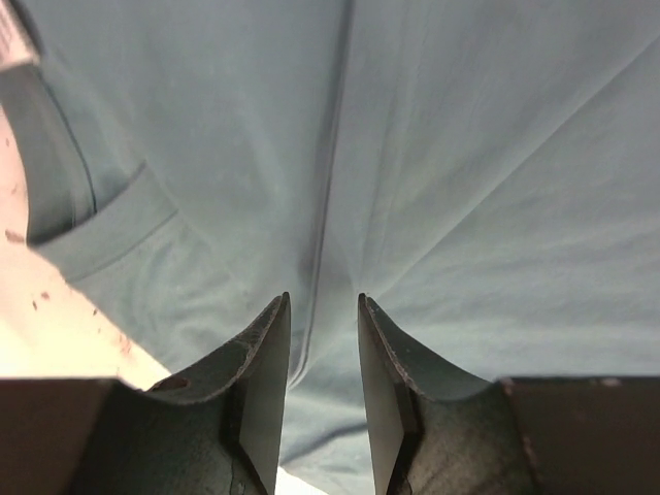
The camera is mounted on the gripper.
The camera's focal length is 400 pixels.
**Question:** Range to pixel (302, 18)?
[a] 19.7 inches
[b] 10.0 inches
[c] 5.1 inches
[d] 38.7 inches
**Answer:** [c]

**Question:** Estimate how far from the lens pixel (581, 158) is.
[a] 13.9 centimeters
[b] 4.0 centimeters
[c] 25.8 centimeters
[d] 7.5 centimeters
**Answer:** [a]

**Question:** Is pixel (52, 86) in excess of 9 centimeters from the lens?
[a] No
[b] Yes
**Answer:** [b]

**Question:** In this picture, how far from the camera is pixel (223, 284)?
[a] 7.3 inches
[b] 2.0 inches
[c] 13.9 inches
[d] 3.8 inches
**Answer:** [a]

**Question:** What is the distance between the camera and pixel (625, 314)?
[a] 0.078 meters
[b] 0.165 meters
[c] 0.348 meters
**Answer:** [b]

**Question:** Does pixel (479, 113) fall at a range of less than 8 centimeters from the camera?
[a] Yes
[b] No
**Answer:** [b]

